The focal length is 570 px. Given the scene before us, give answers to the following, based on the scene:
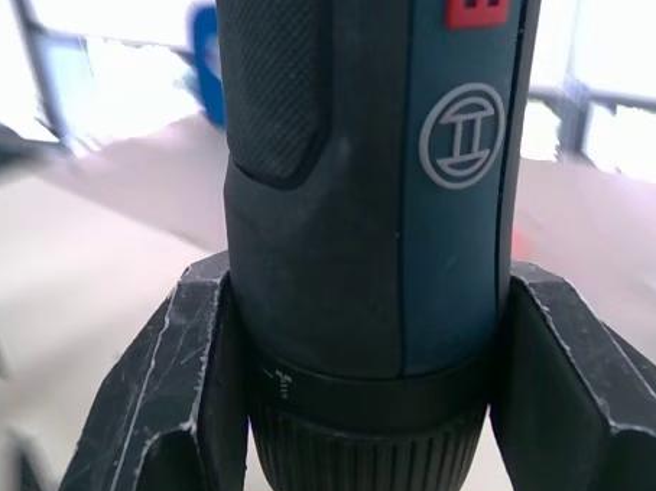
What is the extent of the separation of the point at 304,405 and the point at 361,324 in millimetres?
16

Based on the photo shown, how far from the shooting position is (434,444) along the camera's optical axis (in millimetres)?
78

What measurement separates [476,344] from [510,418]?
0.014m

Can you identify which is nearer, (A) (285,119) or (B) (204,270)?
(A) (285,119)

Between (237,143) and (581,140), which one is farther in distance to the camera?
(581,140)

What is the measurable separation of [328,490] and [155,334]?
0.033 meters

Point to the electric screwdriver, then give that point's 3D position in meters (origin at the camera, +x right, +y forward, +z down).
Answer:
[370,135], at (0.004, 0.058, -0.012)

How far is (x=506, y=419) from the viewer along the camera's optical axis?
0.083 m

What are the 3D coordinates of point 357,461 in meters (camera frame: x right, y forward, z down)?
(0.004, 0.077, 0.028)

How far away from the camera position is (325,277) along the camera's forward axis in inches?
2.59

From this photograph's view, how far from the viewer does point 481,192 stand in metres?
0.064

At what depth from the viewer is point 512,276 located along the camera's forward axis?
8.0 cm

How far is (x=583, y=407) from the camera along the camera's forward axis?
0.062 m

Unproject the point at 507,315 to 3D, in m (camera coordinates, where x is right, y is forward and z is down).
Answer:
(0.025, 0.081, 0.010)

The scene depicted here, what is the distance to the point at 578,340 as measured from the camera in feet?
0.221

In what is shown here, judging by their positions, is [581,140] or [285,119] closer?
[285,119]

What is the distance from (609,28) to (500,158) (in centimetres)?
86.8

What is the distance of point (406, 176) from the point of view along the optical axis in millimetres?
60
